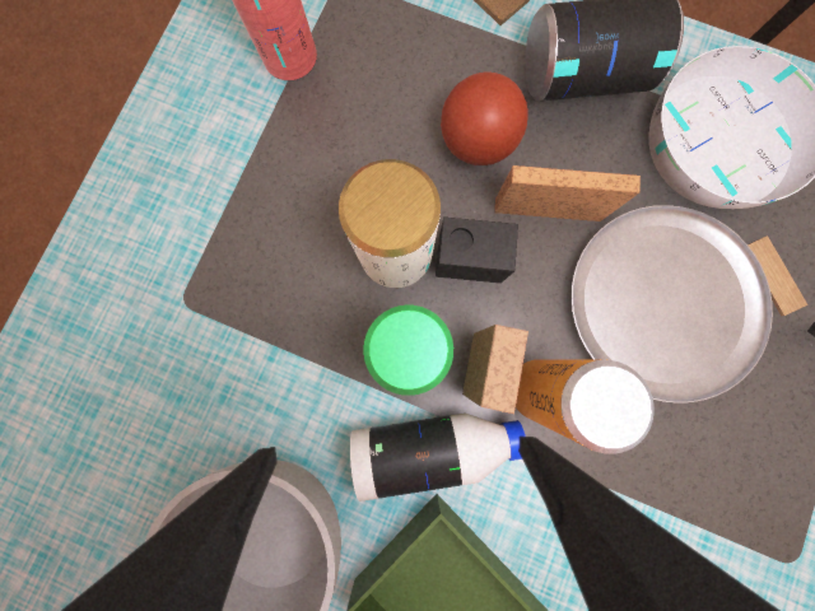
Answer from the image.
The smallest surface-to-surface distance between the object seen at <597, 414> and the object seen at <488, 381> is 16 millimeters.
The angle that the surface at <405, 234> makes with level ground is 0°.
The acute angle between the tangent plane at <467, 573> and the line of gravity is 90°.
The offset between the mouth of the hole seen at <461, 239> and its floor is 6 millimeters.
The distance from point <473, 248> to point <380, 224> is 98 millimeters.
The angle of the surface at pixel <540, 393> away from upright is 0°.
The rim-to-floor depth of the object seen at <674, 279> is 10 millimeters.
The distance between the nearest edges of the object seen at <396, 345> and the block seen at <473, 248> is 47 millimeters.
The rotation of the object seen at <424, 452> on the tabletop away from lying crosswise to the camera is 9°.
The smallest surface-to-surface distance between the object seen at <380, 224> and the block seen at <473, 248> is 5 millimeters.
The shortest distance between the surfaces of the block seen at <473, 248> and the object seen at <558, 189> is 27 millimeters.
